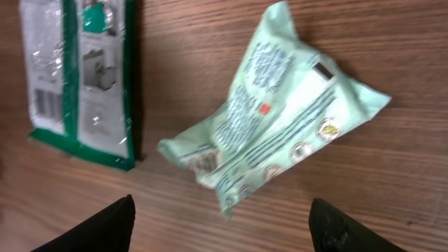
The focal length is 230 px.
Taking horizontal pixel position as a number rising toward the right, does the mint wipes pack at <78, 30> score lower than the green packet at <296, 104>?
yes
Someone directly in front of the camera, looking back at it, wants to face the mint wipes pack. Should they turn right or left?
right
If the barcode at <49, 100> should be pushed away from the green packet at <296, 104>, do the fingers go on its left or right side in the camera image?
right
